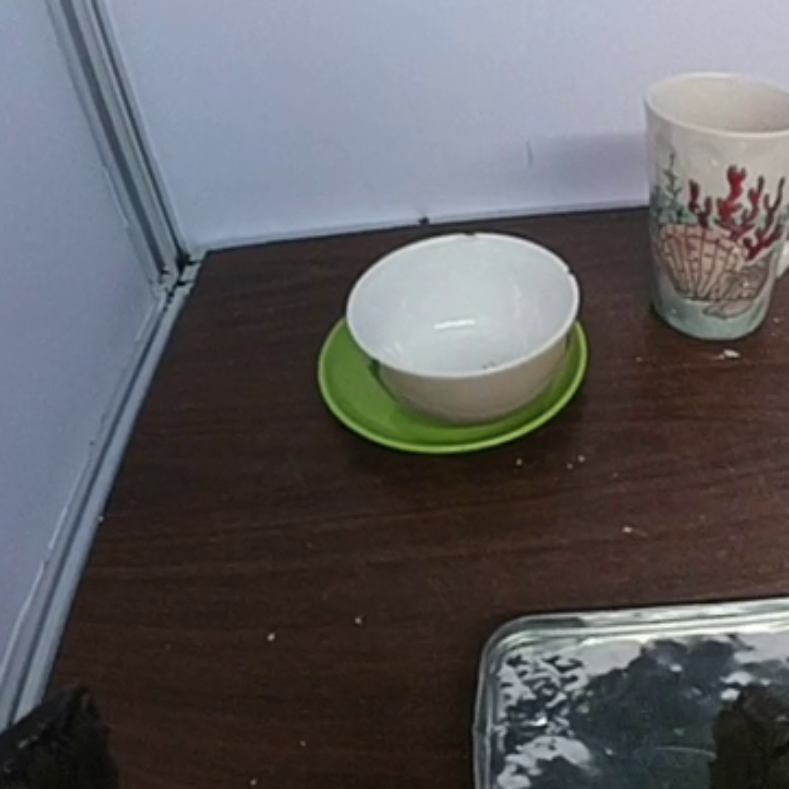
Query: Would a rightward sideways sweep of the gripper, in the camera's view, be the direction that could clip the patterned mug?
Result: yes
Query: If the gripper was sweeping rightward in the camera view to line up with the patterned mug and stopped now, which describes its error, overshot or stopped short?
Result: stopped short
